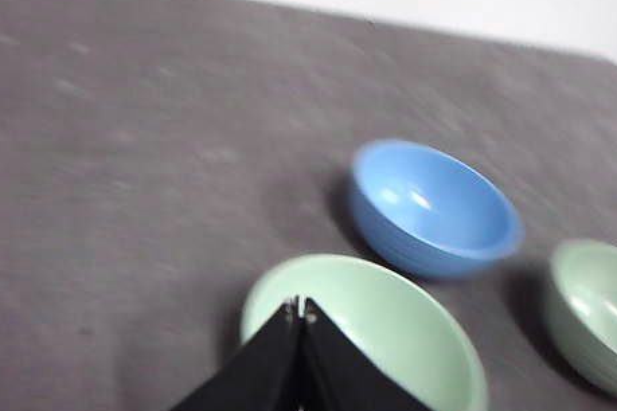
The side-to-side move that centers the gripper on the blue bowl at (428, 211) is 4.4 inches to the right.
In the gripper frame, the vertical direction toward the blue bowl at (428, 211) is down.
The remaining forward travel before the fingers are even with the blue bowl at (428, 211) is 14.9 inches.
